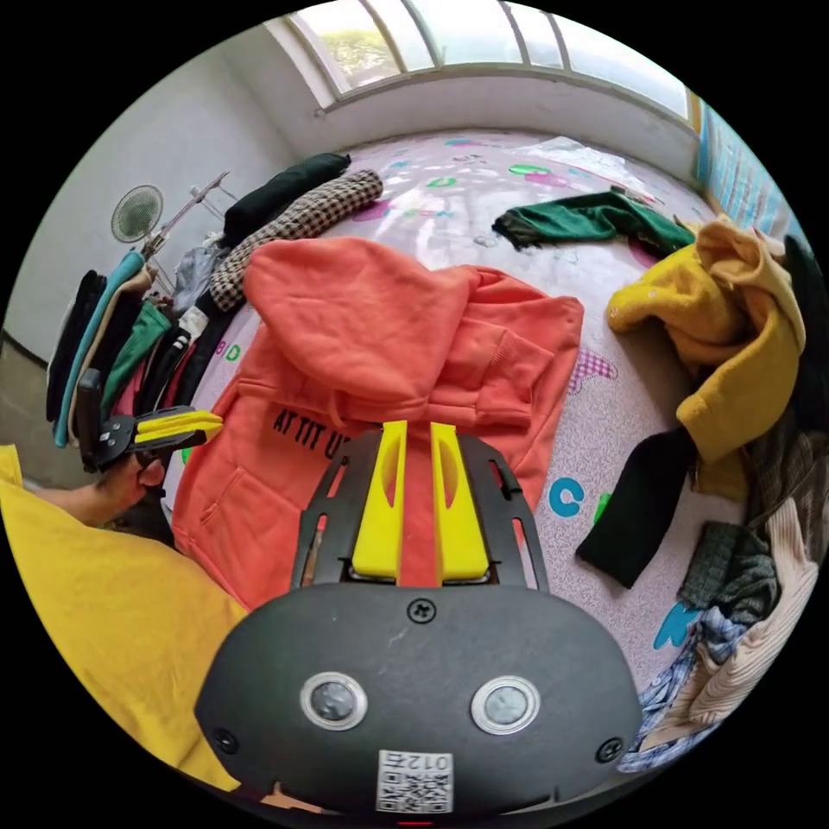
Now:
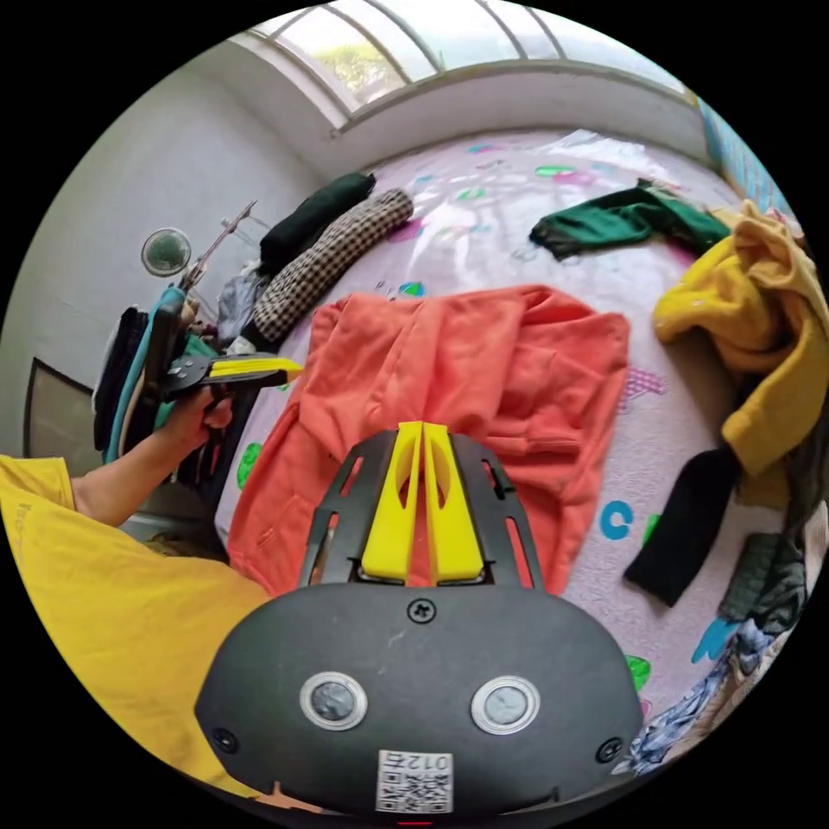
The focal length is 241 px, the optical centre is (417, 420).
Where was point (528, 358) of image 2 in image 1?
[480, 332]
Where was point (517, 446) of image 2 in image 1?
[467, 416]
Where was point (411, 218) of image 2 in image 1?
[379, 199]
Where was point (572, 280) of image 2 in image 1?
[530, 268]
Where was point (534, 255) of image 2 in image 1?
[495, 242]
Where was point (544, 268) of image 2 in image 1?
[504, 256]
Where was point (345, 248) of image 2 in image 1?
[309, 222]
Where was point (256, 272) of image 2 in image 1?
[218, 244]
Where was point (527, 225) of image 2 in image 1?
[492, 215]
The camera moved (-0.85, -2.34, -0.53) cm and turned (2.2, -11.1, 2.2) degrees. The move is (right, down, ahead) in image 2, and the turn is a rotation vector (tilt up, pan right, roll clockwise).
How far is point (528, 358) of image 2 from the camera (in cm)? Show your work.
In image 1: (480, 332)
Lens distortion: too large to triangulate
Depth by eye ≈ 24.5 cm
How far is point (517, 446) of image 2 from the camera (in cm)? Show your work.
In image 1: (467, 416)
Lens distortion: small
Corrected for the turn = (467, 416) rotated by (-2.2, 11.1, -2.2) degrees = (518, 422)
Parallax in y = 422 - 446 = -24 px
Pixels from centre = 422 - 420 = 2 px
Depth = (focal length × move down - pixels from centre × move ahead) / parallax = (241 × (-2.34) - 2 × (-0.53)) / (-24) = (-563.94 - (-1.06)) / (-24) = -562.88 / (-24) = 23.5 cm
